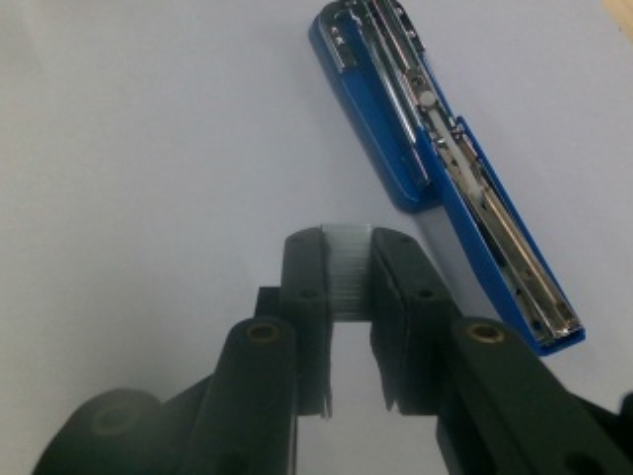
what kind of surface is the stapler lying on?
Plain, flat white surface
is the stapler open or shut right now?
Open
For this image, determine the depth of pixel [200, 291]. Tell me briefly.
195 millimetres from the camera.
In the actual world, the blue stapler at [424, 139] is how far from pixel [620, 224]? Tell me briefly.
Just about 126 millimetres.
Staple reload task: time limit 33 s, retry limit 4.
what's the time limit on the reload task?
The time limit is 33 s.
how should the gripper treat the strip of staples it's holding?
Keep the squeeze light and steady so the strip doesn't snap or slip out.
